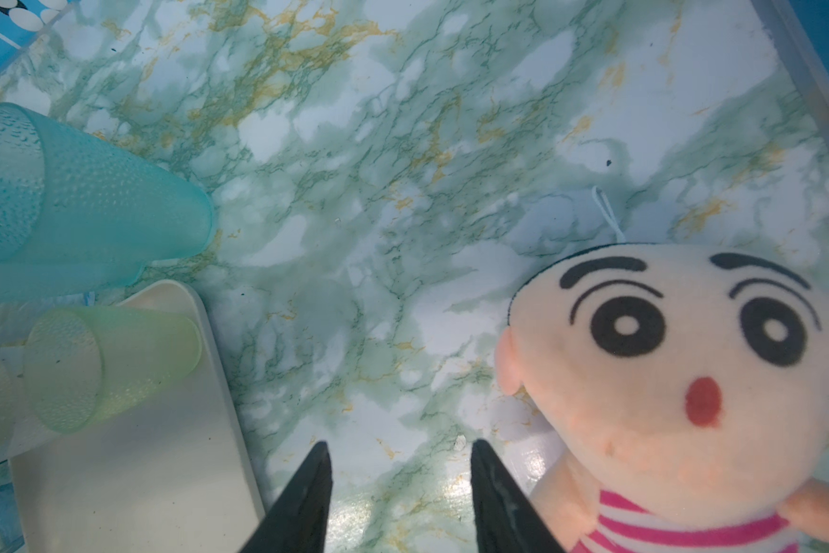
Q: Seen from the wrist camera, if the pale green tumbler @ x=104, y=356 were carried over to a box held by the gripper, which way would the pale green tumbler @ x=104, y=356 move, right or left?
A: Right.
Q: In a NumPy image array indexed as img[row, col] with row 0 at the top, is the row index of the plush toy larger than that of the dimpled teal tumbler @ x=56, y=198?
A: Yes.
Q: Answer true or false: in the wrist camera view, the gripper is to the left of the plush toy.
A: True.
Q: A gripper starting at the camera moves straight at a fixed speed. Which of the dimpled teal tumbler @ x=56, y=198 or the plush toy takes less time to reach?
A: The plush toy.
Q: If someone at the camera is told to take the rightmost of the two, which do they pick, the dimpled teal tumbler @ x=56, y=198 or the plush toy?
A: The plush toy.
